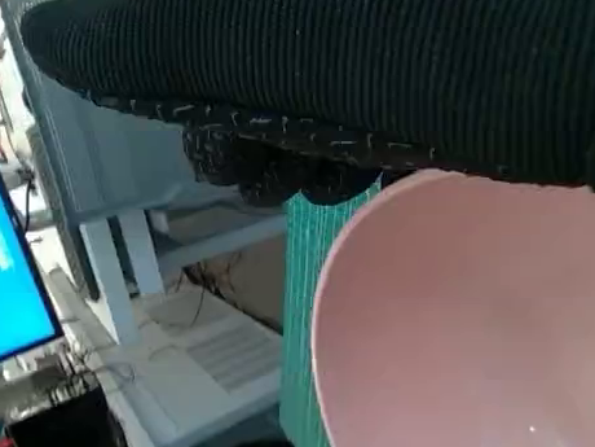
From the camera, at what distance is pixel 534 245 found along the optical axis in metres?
0.160

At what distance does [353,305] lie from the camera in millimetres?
182

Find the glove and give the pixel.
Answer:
[401, 62]

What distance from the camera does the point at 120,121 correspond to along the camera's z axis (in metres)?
0.844

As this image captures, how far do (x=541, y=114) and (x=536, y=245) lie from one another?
0.117 meters

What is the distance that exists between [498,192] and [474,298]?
5.0 centimetres

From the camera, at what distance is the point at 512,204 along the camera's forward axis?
0.492 ft

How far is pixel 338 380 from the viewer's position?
194 millimetres

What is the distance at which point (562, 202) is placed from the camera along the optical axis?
0.478 ft

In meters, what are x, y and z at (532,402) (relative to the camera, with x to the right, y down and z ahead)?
(0.087, 0.066, 0.193)

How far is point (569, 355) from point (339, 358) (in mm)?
79

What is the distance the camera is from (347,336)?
7.40 inches

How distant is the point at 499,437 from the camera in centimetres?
19.9

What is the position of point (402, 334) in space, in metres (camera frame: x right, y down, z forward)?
(0.038, 0.041, 0.190)
